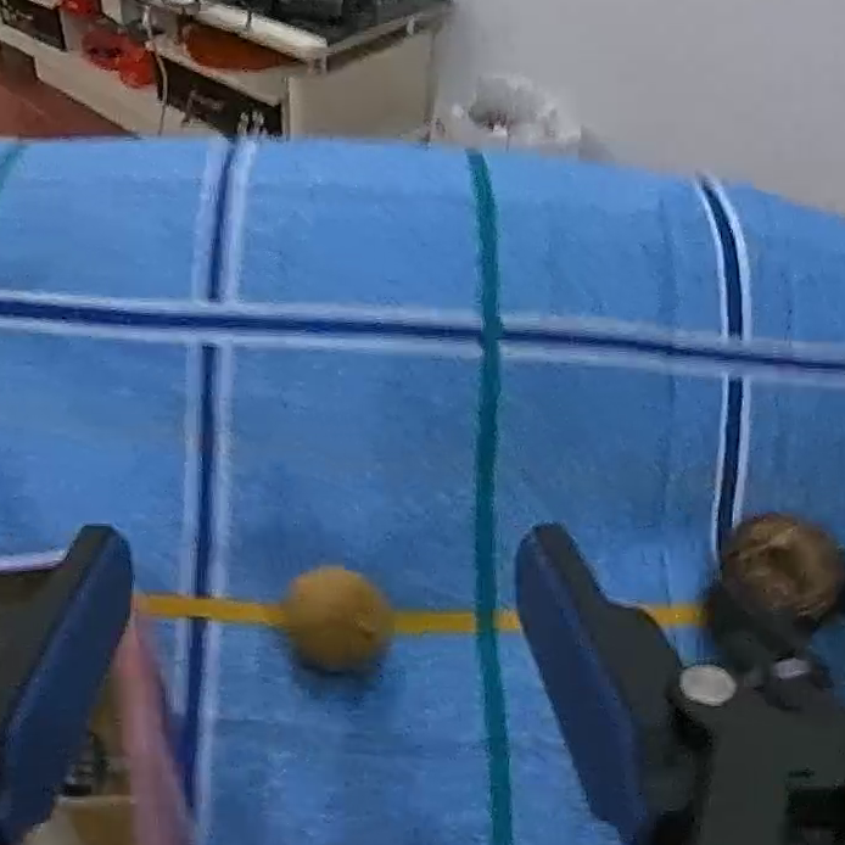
- Which is farther away in this picture, the blue checked cloth at <273, 361> or the small tan round fruit at <334, 609>?
- Farther: the blue checked cloth
- need distance the blue checked cloth at <273, 361> to the small tan round fruit at <334, 609>
Round it.
- 7 cm
- The small tan round fruit at <334, 609> less wide than 7 cm?
- Yes.
